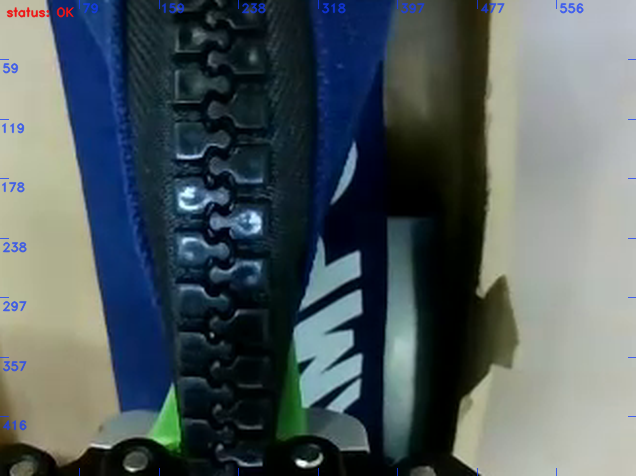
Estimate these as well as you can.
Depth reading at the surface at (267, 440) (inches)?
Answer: 4.1 inches
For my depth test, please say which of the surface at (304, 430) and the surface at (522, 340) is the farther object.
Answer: the surface at (522, 340)
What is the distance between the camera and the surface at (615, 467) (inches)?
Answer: 10.6 inches
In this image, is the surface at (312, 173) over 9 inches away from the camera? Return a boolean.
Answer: false
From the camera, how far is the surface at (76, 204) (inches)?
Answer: 9.5 inches
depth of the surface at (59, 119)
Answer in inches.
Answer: 9.0 inches
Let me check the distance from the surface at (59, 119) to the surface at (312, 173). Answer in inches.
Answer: 6.3 inches
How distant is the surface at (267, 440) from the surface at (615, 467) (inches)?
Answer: 8.7 inches
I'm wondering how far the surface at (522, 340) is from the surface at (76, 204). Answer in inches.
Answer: 6.6 inches
